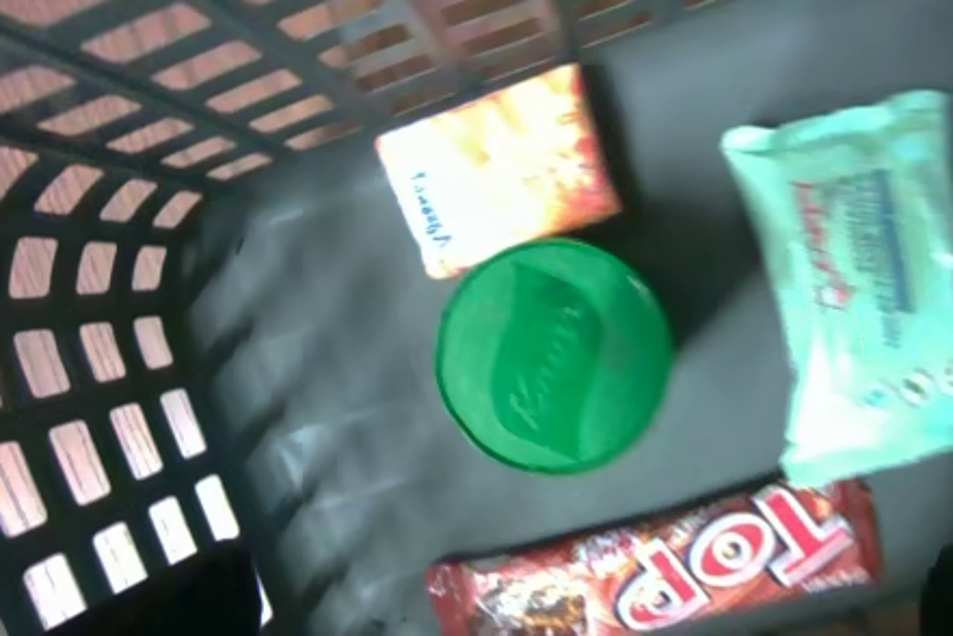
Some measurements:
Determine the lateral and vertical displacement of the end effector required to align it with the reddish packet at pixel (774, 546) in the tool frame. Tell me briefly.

You'd move 72 millimetres to the right and 116 millimetres down.

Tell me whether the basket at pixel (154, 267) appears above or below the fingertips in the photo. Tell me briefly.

The basket at pixel (154, 267) appears above the fingertips in the photo.

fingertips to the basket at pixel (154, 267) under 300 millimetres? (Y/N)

Y

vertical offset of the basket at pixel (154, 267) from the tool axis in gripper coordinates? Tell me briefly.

It's 20 millimetres down in the gripper's frame.

